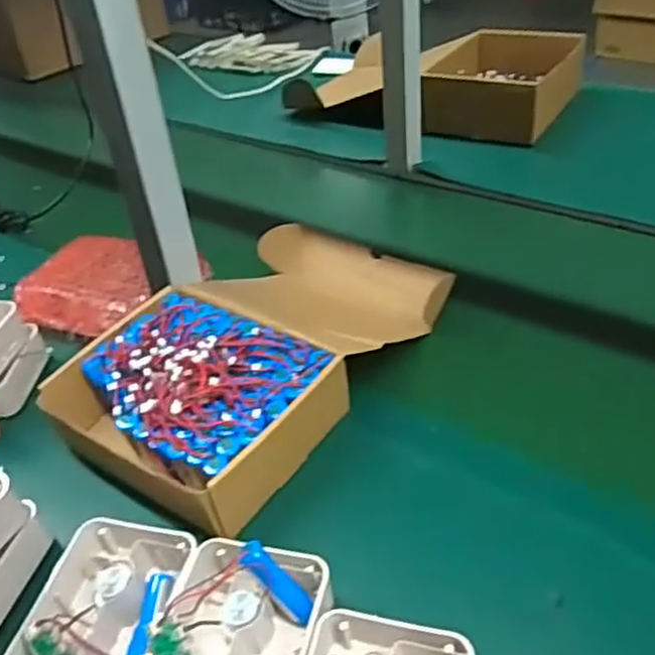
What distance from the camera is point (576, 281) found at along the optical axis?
101.2 cm

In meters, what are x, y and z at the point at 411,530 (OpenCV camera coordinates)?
(0.066, 0.159, 0.549)

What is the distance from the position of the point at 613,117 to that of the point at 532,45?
0.25 metres

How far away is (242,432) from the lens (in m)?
0.54

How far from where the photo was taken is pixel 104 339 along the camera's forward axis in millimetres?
654

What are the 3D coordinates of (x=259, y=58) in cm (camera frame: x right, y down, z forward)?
(-13.8, -54.2, 142.5)

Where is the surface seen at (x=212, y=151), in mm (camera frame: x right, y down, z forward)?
(-248, -377, 1507)

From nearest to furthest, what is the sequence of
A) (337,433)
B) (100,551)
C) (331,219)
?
(100,551)
(337,433)
(331,219)

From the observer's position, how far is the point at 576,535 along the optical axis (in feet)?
1.69

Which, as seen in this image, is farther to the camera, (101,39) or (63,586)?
(101,39)

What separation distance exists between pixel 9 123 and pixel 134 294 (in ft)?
3.60

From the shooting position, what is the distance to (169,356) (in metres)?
0.59

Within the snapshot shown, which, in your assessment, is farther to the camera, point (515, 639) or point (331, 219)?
point (331, 219)

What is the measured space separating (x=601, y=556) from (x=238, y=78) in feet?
3.86

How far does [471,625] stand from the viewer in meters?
0.49

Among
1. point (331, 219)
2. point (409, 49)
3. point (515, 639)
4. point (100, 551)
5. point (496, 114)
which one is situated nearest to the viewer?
point (515, 639)

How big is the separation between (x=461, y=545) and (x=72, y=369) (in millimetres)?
368

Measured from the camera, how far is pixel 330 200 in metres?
1.39

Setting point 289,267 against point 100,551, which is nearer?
point 100,551

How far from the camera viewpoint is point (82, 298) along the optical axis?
750 millimetres

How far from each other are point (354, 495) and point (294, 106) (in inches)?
31.34

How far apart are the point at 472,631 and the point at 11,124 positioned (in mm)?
1544

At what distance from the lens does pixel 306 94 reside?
116.5 centimetres
